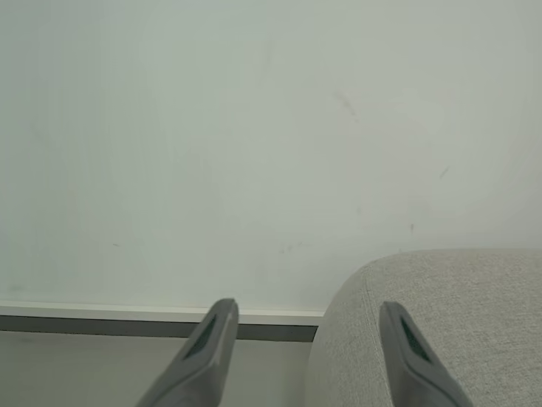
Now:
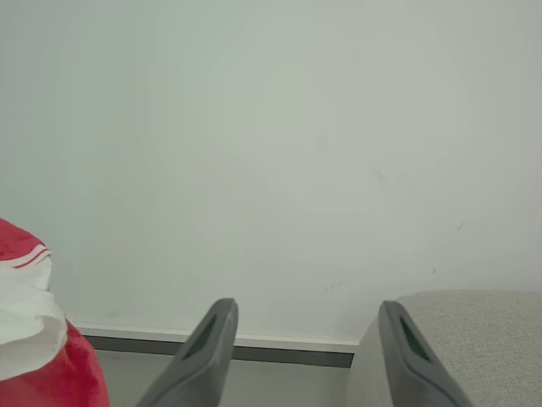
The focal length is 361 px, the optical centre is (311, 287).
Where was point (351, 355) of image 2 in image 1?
[314, 328]
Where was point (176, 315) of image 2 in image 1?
[93, 287]
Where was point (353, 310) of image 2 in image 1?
[314, 275]
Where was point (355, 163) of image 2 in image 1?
[313, 81]
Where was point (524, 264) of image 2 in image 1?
[516, 217]
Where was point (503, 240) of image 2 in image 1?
[495, 188]
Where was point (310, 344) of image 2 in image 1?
[264, 317]
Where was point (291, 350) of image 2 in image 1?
[241, 324]
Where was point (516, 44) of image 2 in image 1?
out of view
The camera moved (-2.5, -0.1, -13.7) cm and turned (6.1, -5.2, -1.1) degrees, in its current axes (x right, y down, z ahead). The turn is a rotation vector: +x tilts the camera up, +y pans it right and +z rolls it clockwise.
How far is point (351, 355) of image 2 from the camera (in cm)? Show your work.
Match in image 1: (314, 328)
Lens distortion: small
Without the rotation = (314, 328) rotated by (-6.1, 5.2, 1.1) degrees = (346, 368)
Parallax in y = 368 - 355 = 13 px
Pixels from centre = 368 - 287 = 81 px
Depth = (focal length * move down - pixels from centre * move ahead) / parallax = (361 * (-0.1) - 81 * (-13.7)) / 13 = (-36.1 - (-1109.7)) / 13 = 1073.6 / 13 = 82.6 cm
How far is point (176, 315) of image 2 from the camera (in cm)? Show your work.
Match in image 1: (93, 287)
Lens distortion: small
Without the rotation = (93, 287) rotated by (-6.1, 5.2, 1.1) degrees = (134, 321)
Parallax in x = 134 - 176 = -42 px
Pixels from centre = 134 - 311 = -177 px
Depth = (focal length * move right - pixels from centre * move ahead) / parallax = (361 * (-2.5) - (-177) * (-13.7)) / (-42) = (-902.5 - 2424.9) / (-42) = -3327.4 / (-42) = 79.2 cm
